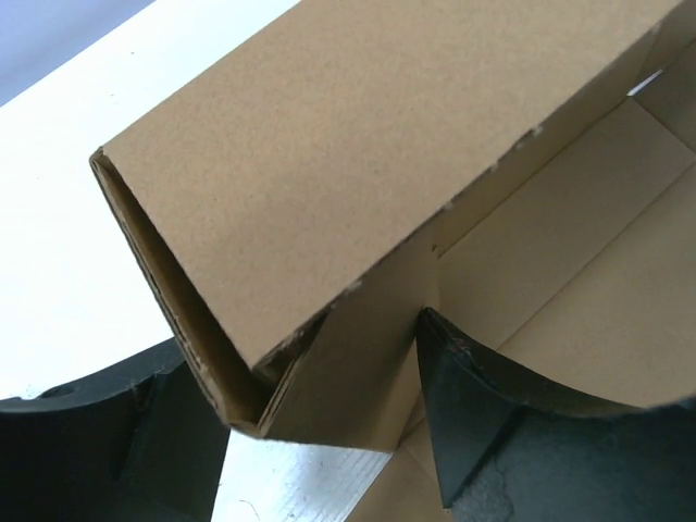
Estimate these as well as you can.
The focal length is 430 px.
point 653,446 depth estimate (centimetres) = 4.0
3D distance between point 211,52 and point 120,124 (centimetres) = 10.3
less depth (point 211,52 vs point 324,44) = point 324,44
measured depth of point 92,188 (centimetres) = 32.3
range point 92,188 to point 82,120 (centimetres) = 8.2
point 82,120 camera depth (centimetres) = 36.0
